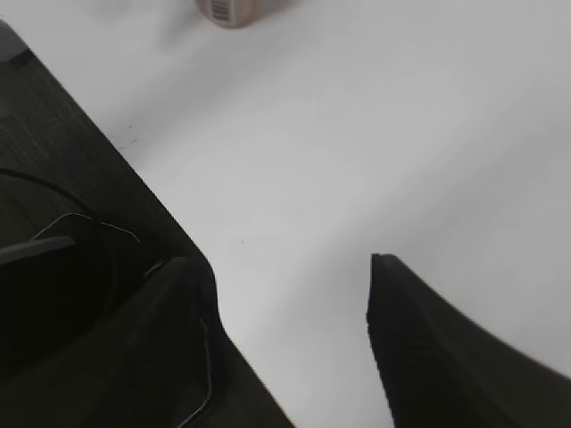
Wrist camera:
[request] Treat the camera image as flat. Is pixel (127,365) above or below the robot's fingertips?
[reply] Below.
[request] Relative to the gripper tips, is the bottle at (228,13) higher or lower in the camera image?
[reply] Higher.
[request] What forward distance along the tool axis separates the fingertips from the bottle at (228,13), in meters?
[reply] 0.378 m.
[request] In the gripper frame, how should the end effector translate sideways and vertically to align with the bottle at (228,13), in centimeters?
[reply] 4.7 cm left; 5.9 cm up.
